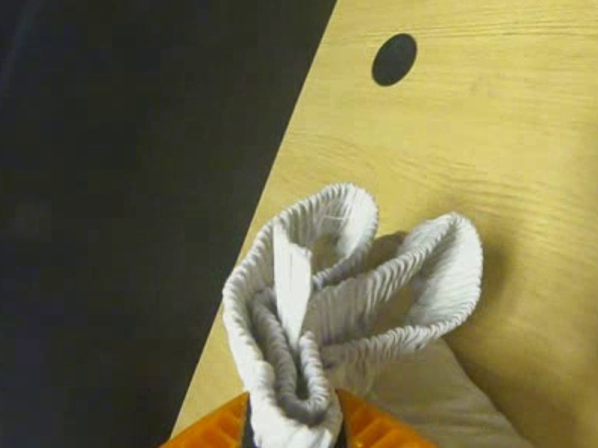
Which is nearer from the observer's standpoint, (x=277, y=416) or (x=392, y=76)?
(x=277, y=416)

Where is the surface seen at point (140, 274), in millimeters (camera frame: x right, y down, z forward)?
(-161, 60, 472)

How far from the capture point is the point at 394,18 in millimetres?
423

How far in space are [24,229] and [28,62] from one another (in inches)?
6.38

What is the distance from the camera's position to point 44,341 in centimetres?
42.6

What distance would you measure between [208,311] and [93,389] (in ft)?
0.571

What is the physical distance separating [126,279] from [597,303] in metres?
0.412

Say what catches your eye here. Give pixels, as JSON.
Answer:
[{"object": "stretchy waist", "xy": [342, 280]}]

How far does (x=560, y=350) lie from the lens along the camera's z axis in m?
0.228

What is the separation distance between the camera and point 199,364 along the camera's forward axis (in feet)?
1.861

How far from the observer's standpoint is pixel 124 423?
53.4cm

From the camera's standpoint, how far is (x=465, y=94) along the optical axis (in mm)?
333

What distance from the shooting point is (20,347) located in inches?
16.14

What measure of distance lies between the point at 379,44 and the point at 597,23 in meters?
0.230

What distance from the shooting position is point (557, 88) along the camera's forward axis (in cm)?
26.7

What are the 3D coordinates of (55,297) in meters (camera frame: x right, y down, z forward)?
(-0.232, 0.083, 0.418)

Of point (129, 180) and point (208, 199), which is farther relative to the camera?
point (208, 199)

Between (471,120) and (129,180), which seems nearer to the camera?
(471,120)
